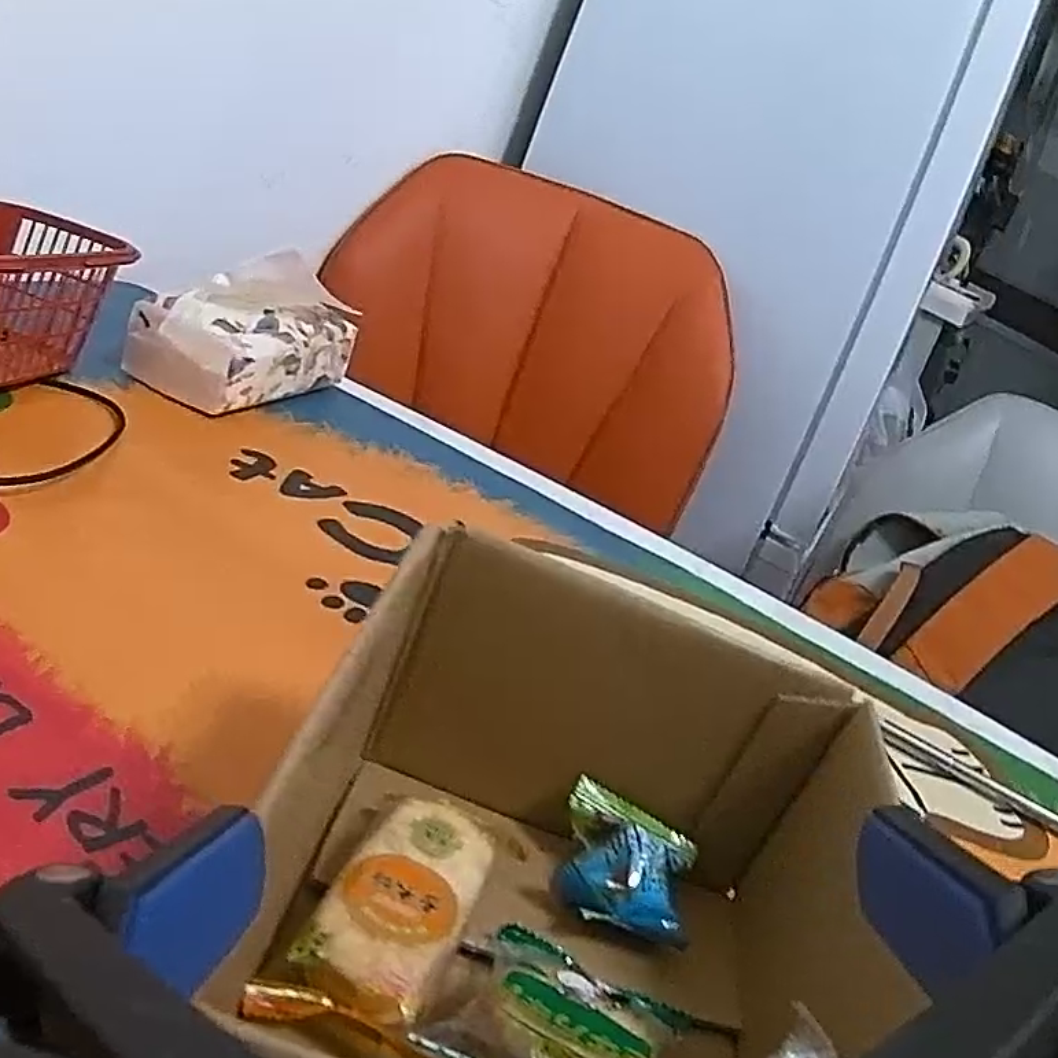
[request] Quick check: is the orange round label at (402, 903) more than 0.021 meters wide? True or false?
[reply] True.
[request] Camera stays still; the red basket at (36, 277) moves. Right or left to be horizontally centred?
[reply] Right.
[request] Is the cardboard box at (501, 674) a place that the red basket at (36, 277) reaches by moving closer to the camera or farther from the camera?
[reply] Closer.
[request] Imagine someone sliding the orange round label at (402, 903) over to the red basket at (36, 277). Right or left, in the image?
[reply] Left.
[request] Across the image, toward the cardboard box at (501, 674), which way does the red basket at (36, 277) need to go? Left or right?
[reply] Right.
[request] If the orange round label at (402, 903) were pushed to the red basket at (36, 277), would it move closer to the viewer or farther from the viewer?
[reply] Farther.
